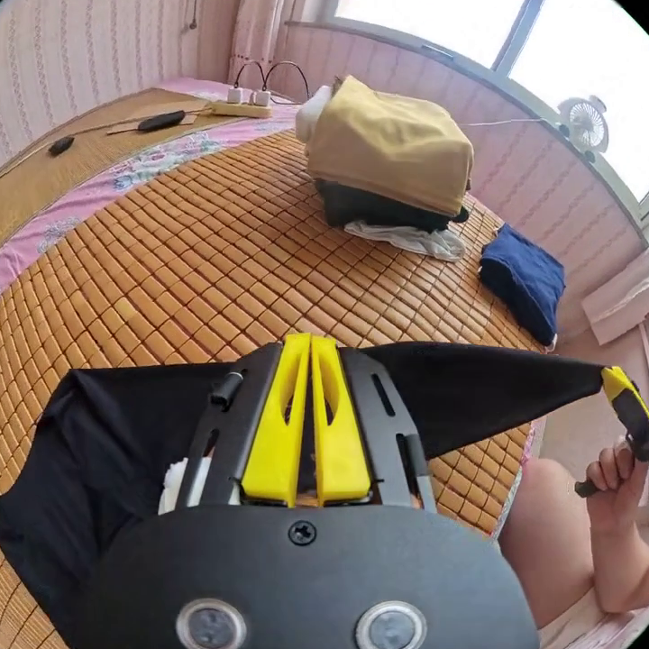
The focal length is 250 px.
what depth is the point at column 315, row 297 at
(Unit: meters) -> Approx. 0.327 m
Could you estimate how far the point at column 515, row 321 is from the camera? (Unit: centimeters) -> Approx. 40.5 cm
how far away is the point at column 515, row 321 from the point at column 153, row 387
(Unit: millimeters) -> Approx. 570 mm
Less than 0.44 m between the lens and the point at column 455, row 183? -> Yep
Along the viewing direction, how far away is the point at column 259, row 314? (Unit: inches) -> Approx. 11.7 in
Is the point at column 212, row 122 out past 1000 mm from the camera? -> Nope
